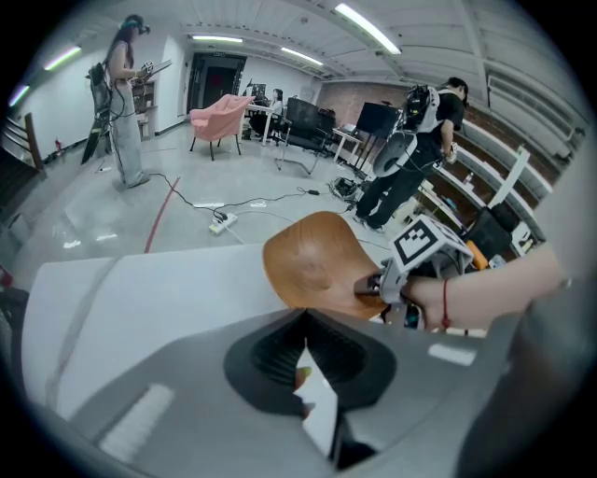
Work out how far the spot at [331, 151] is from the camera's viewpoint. 3.76 metres
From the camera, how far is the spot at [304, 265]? 0.27 metres
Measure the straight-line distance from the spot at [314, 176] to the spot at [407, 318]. 2.11 metres
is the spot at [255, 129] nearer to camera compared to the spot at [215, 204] nope
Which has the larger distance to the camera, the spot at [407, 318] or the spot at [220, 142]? the spot at [220, 142]
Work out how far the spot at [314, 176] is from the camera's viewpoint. 1.99 metres
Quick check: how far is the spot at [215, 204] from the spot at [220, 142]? 2.02 metres
